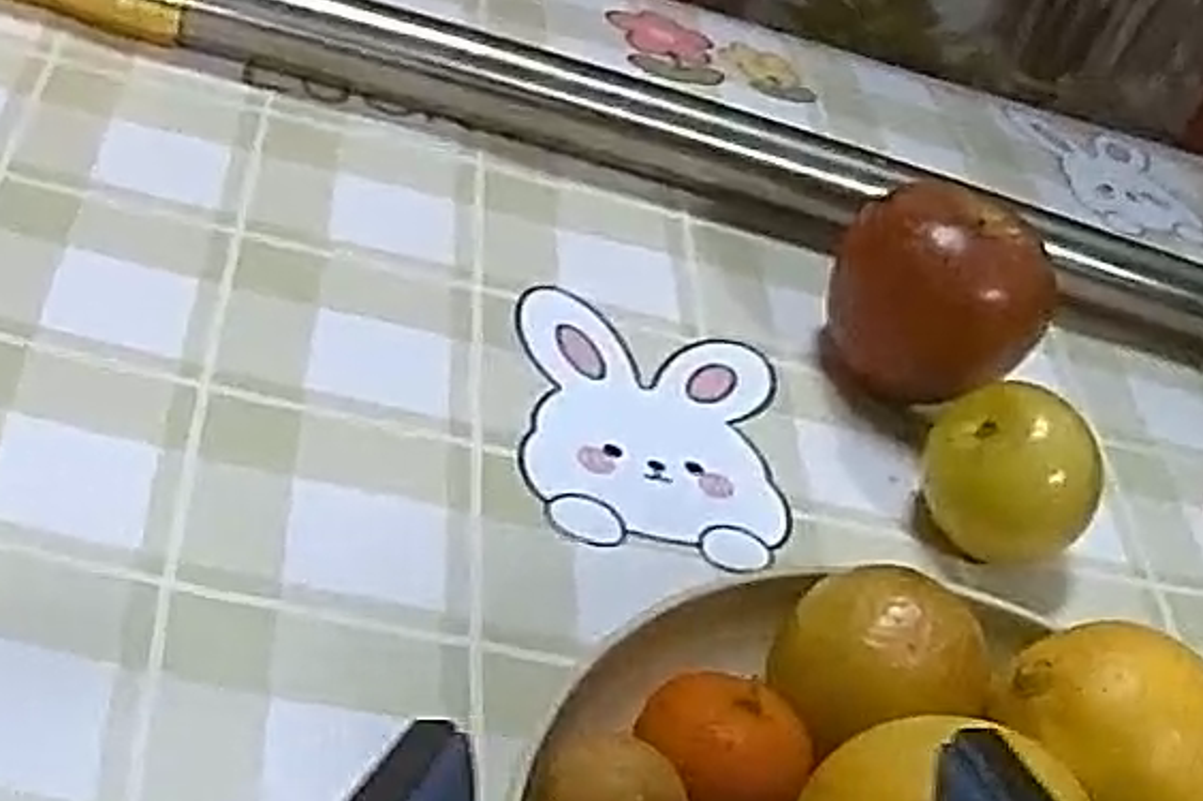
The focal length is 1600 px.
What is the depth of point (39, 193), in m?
0.387
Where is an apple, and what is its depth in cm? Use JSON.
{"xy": [941, 289], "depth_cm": 43.2}
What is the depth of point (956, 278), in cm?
43.2
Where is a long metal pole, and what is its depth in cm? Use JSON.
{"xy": [507, 73], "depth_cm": 47.7}
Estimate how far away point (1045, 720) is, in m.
0.309
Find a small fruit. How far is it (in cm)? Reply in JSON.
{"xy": [1007, 468], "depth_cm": 40.0}
